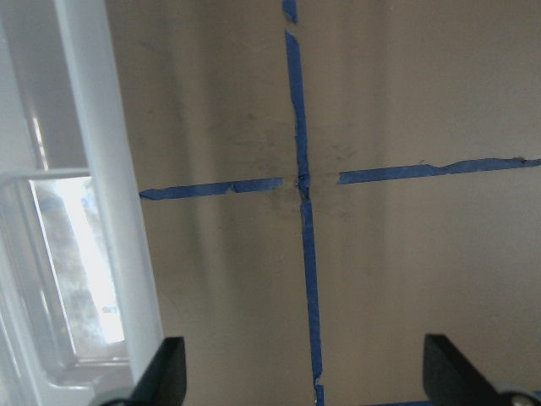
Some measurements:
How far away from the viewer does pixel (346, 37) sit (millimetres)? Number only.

286

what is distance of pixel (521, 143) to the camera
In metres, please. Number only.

0.309

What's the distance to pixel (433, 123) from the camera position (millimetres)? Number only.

304

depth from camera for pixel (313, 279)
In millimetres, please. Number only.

345

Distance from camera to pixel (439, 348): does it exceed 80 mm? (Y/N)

Y.

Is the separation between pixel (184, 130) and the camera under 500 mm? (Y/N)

Y.

